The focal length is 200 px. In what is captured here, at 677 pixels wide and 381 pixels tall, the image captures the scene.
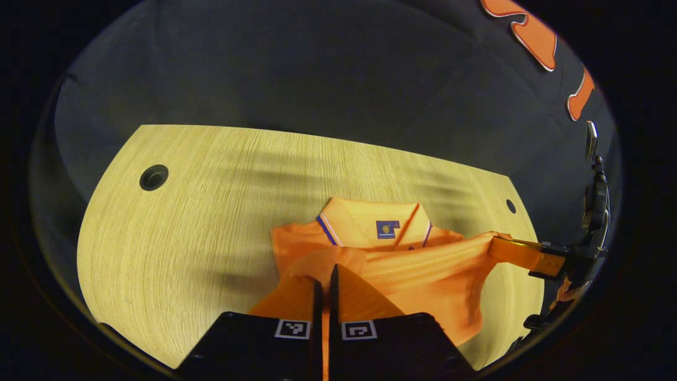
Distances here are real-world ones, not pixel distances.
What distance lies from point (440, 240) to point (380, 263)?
153 millimetres

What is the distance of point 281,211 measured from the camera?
26.3cm

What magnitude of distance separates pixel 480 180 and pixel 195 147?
69.8 cm

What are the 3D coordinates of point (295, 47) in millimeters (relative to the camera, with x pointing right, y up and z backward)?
(-54, 214, -191)

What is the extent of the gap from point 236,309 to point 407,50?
16.85 inches

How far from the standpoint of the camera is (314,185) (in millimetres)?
306

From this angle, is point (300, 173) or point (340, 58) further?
point (300, 173)

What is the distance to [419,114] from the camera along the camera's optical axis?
30.5cm

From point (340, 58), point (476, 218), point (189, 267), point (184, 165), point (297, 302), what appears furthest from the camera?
point (476, 218)

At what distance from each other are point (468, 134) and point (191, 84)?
1.832ft

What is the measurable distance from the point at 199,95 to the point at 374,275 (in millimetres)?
404

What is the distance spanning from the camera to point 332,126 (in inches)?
13.39

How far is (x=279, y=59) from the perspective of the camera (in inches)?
8.15

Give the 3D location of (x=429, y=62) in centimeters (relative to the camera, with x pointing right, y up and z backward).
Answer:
(13.7, 20.9, -20.8)

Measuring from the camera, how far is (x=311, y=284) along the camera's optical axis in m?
0.112

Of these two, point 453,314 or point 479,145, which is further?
point 479,145

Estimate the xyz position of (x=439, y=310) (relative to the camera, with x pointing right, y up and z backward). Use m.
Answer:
(0.148, -0.197, -0.207)

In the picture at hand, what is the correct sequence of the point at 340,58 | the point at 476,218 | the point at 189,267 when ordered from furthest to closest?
1. the point at 476,218
2. the point at 340,58
3. the point at 189,267

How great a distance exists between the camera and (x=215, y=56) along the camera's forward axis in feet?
0.589

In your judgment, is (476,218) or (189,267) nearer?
(189,267)

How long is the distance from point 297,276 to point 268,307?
4.1 centimetres

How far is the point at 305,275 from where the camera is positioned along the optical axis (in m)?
0.124

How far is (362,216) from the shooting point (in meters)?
0.286
